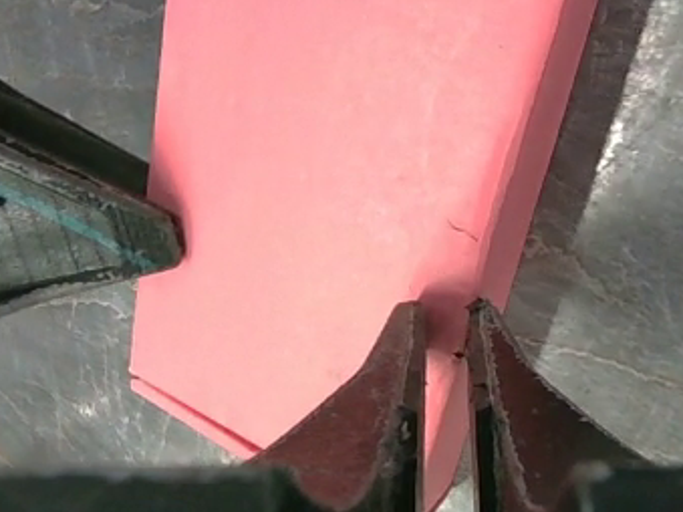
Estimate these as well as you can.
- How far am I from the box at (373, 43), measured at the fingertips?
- ~0.053 meters
